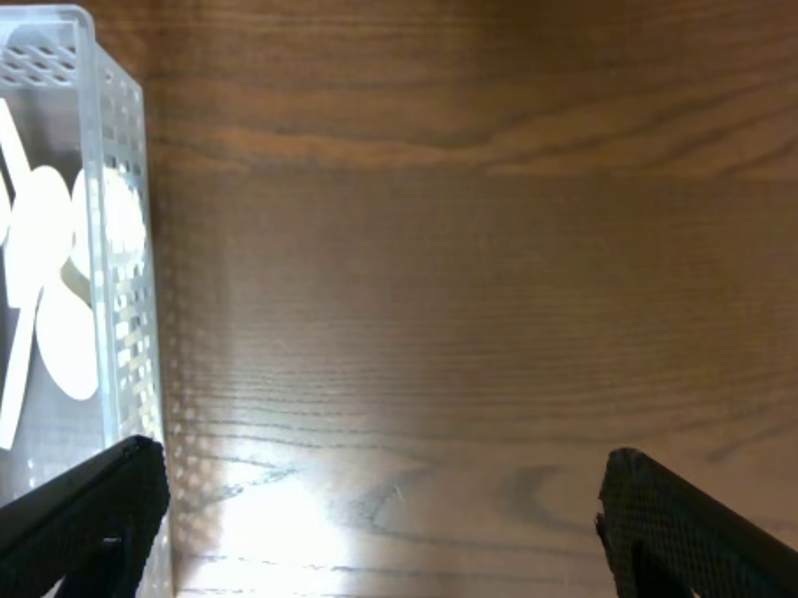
Q: The gripper needs to line up with the white spoon at (39, 243); what side-to-side move does that take? Answer in a sentence.
A: The TCP must translate sideways to align with the white spoon at (39, 243), by 191 mm to the left.
Q: Need depth of the white handle at (23, 335) from the camera. Answer in a sentence.
A: The white handle at (23, 335) is at a depth of 324 mm.
Q: The white handle at (23, 335) sits on which side of the fingers, left or right? Answer in a sentence.
A: From the hand's current position, the white handle at (23, 335) is to the left.
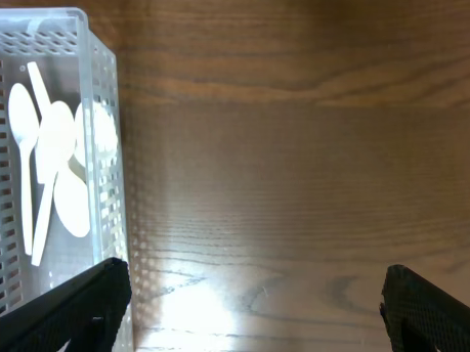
Q: The gripper needs to line up with the white spoon at (55, 146); what side-to-side move does that take? Answer in a sentence.
A: The TCP must translate sideways to align with the white spoon at (55, 146), by 192 mm to the left.
Q: Need depth of the white handle at (46, 199) from the camera. Answer in a sentence.
A: The white handle at (46, 199) is at a depth of 324 mm.
Q: The white handle at (46, 199) sits on which side of the fingers, left or right? Answer in a sentence.
A: From the hand's current position, the white handle at (46, 199) is to the left.
